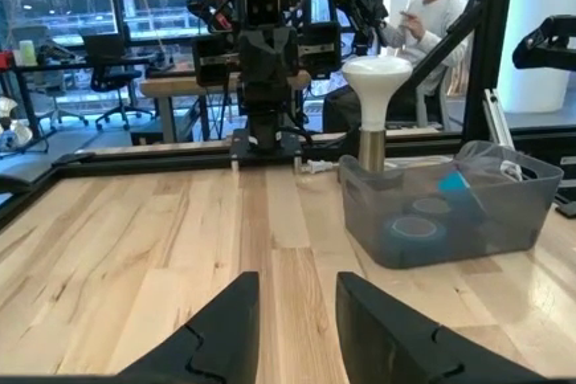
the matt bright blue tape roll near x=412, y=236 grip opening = 65 millimetres
